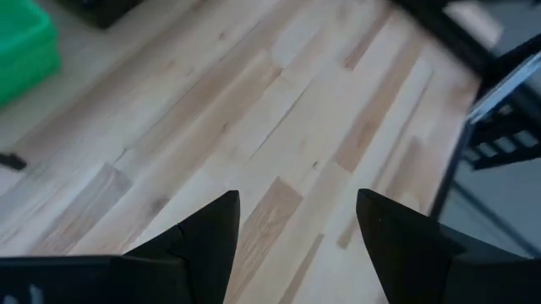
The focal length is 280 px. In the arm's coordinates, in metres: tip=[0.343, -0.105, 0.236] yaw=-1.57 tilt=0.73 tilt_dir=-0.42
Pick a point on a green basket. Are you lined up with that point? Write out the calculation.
Green basket: at (29, 50)
Spot straight below the gripper: (213, 228)
Gap right in the image ≈ -0.176 m
Gap up in the image ≈ 0.137 m
Image right, in the arm's axes = (cos(yaw), sin(yaw)) = (cos(-1.57), sin(-1.57)) = (0.001, -1.000)
Image up, in the arm's axes = (-sin(yaw), cos(yaw)) = (1.000, 0.001)
Move = gap right × image right + gap up × image up = -0.176 × (0.001, -1.000) + 0.137 × (1.000, 0.001) = (0.137, 0.176) m
Target = tip + move = (0.343, -0.105) + (0.137, 0.176) = (0.480, 0.071) m
Length of the move = √(0.137² + 0.176²) = 0.223 m
Lined up (within 0.02 m)? 0.223 ≥ 0.02, so no
